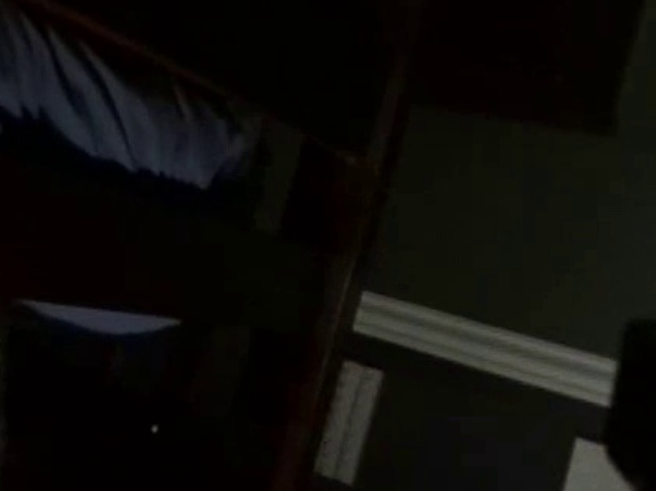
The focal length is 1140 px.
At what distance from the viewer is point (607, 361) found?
2241mm

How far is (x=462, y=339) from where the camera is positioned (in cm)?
233.9

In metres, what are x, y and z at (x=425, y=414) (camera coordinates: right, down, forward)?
(0.182, 0.335, 2.348)

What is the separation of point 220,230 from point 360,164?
0.23 m

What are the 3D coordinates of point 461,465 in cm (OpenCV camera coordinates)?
(24.5, 42.7, 231.3)

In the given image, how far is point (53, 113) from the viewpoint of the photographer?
60.6 centimetres

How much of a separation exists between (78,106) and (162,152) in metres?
0.10

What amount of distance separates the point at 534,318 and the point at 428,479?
1.231ft

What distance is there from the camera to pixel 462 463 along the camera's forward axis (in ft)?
7.59

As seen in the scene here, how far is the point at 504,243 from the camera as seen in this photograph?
233.3 cm

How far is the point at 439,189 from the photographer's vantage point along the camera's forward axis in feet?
7.84

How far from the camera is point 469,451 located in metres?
2.31

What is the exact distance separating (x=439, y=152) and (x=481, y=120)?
0.335ft

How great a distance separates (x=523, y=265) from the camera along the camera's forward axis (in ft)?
7.60

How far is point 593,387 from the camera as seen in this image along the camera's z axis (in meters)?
2.24

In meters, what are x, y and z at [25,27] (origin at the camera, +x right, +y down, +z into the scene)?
(-0.156, -0.114, 0.574)
